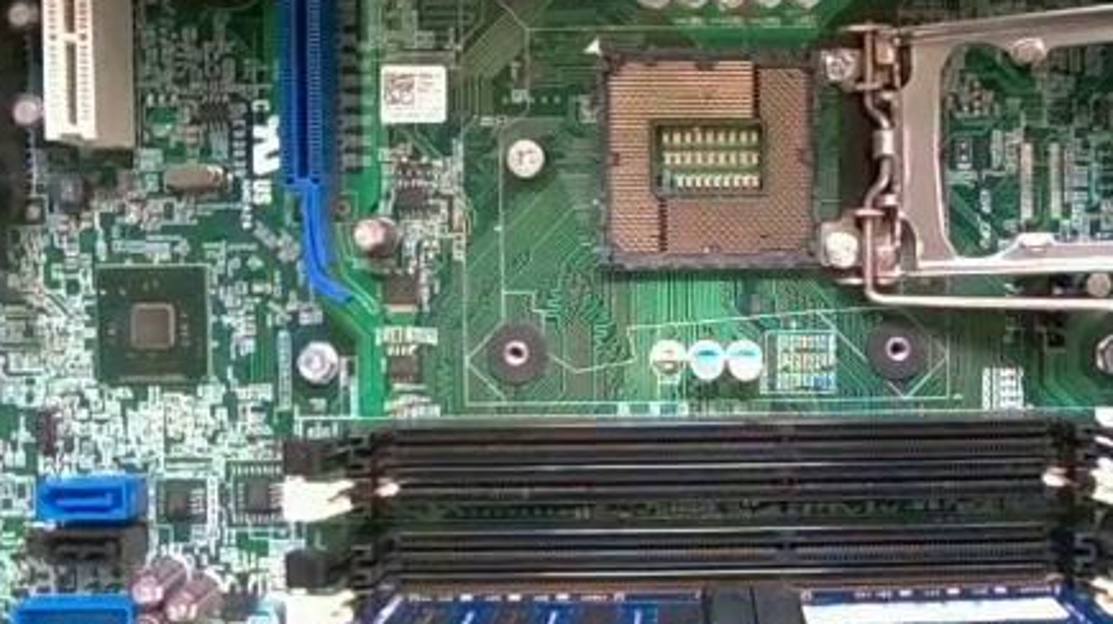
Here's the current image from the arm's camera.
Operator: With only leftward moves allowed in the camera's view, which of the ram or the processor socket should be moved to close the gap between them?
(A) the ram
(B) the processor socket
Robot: B
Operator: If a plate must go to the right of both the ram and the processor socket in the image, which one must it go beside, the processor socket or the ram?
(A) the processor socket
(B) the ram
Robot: A
